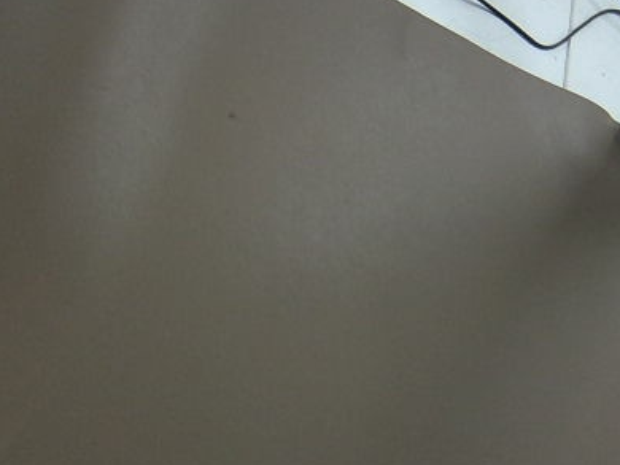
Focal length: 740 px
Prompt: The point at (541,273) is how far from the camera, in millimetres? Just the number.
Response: 405

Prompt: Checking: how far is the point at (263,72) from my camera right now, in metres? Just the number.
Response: 0.36

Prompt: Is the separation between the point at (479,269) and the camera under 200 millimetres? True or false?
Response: False

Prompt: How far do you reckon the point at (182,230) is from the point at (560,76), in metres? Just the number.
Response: 0.43

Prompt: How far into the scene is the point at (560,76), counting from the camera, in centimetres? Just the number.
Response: 62

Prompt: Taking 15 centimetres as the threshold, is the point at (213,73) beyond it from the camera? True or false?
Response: True

